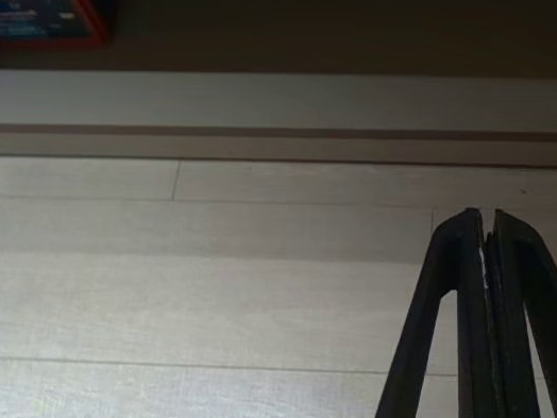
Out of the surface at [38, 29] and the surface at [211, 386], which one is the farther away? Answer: The surface at [38, 29].
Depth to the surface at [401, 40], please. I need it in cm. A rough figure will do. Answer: 80 cm.
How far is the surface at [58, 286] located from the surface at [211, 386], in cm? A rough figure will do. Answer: 22 cm.
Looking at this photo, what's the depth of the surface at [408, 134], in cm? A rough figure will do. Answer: 75 cm.
